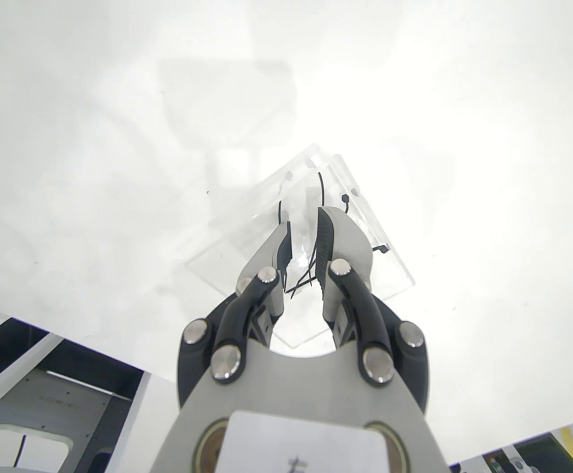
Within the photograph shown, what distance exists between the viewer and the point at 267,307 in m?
0.078

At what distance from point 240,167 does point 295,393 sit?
11.1 centimetres

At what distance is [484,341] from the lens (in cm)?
22.6

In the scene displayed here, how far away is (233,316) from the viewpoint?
0.068 meters

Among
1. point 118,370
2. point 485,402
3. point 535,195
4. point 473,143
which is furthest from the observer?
point 118,370

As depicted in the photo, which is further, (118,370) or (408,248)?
(118,370)

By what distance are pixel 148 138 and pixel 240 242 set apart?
8.1cm

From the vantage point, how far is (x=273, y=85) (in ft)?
0.347

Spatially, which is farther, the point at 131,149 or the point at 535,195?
the point at 535,195

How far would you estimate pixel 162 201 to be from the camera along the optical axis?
127mm

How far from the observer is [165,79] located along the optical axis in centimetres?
10.1

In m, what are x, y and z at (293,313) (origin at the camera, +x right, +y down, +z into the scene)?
(-0.009, 0.084, 0.182)

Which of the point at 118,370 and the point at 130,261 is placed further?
the point at 118,370

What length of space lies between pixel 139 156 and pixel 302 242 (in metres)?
0.113

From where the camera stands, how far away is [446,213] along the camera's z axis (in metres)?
0.149

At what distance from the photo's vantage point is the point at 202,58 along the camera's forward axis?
9.9cm

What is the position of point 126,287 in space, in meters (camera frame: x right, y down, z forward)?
(-0.137, 0.051, 0.154)

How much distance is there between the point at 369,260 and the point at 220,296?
13.1 centimetres

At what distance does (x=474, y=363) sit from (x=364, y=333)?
0.969 ft

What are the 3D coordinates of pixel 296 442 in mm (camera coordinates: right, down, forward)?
(-2, 47, 42)

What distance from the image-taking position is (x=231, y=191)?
12.8 centimetres

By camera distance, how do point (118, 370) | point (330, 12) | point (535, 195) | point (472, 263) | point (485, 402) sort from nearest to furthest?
1. point (330, 12)
2. point (535, 195)
3. point (472, 263)
4. point (485, 402)
5. point (118, 370)
